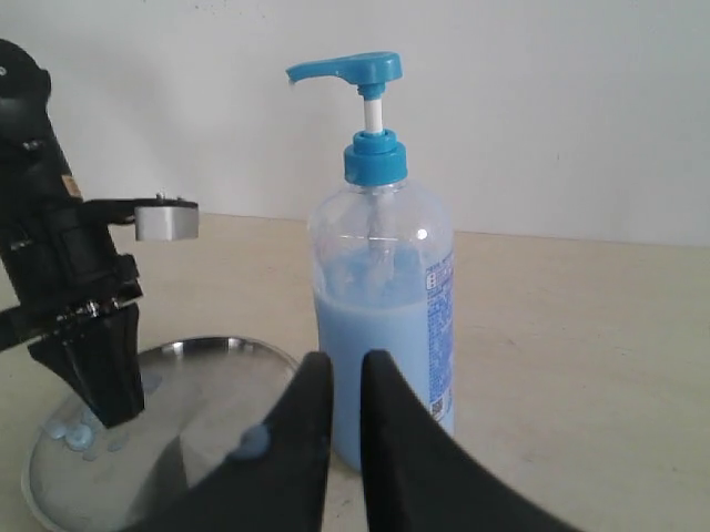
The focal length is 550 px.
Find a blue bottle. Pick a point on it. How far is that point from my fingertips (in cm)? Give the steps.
Where the fingertips would meet: pixel (351, 391), depth ≈ 12.0 cm
Blue bottle: pixel (381, 233), depth ≈ 29.4 cm
Ahead = object depth - fingertip depth = 29.4 - 12.0 = 17.4 cm
Right of the fingertips ≈ 1.5 cm
Down from the fingertips ≈ -3.9 cm
Total distance = √(ahead² + right² + down²) = √(17.4² + 1.5² + (-3.9)²) = 17.9 cm
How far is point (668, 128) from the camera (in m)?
0.552
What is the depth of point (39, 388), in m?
0.469
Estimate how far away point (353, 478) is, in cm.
10.1
